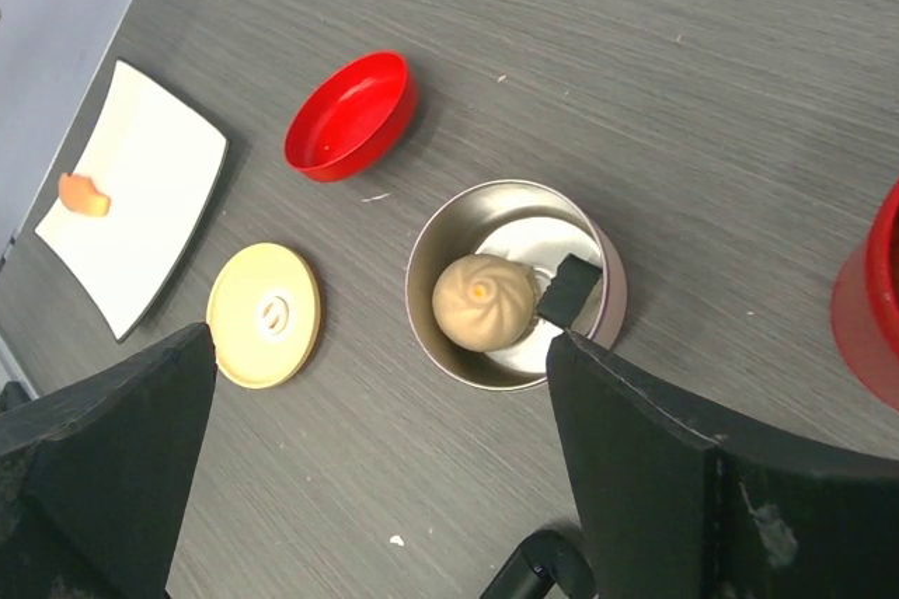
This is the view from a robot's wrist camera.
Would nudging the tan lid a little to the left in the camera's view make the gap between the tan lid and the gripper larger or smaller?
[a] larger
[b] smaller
[a]
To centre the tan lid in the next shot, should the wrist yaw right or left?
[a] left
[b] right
[a]
